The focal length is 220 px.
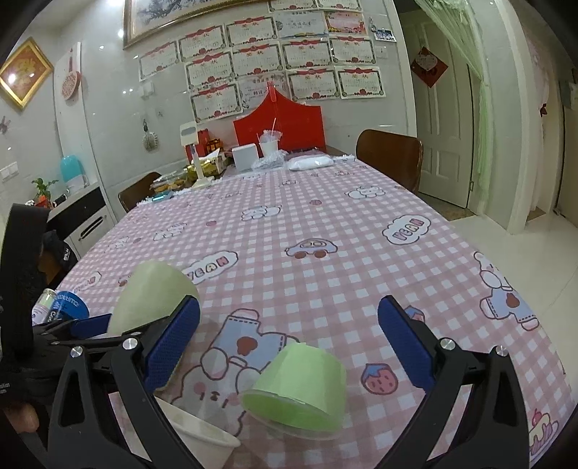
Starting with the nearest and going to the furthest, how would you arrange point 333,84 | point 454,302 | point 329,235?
point 454,302 → point 329,235 → point 333,84

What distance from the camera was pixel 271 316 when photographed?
216mm

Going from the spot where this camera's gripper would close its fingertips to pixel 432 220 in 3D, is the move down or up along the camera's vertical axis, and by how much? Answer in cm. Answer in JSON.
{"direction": "up", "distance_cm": 6.2}

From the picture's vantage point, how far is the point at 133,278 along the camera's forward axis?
6.76 inches

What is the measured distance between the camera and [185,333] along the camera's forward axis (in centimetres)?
9.2

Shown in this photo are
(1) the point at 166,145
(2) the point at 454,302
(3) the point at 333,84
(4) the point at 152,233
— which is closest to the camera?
(2) the point at 454,302

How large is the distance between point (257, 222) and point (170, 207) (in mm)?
362

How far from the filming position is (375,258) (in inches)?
10.32

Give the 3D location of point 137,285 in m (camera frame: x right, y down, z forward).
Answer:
(-0.132, 0.043, 0.161)

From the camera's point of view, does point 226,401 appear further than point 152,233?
No

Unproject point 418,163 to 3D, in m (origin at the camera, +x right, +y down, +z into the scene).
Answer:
(0.394, -0.218, 0.564)

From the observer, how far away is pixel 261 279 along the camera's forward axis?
0.880ft

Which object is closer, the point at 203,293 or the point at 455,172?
the point at 203,293

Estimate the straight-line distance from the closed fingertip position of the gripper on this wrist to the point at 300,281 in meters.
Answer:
0.126

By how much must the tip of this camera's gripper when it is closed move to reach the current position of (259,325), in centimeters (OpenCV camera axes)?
(-2.9, 5.2, 7.9)

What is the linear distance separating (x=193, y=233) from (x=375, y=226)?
0.335 m

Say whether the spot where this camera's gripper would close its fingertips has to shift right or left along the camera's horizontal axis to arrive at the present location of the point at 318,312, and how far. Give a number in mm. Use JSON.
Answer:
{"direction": "right", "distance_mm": 29}

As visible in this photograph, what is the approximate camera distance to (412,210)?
0.348 meters

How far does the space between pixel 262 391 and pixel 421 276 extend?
20.9 centimetres

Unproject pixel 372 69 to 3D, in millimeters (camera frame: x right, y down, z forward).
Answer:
(495, -976, 965)

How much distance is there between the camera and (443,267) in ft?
0.719

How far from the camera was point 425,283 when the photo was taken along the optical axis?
20.9 centimetres

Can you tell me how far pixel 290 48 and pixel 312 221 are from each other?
1.128 m

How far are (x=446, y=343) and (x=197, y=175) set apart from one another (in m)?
0.914

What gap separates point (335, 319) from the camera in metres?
0.199

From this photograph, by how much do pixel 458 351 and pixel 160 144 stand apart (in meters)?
1.458
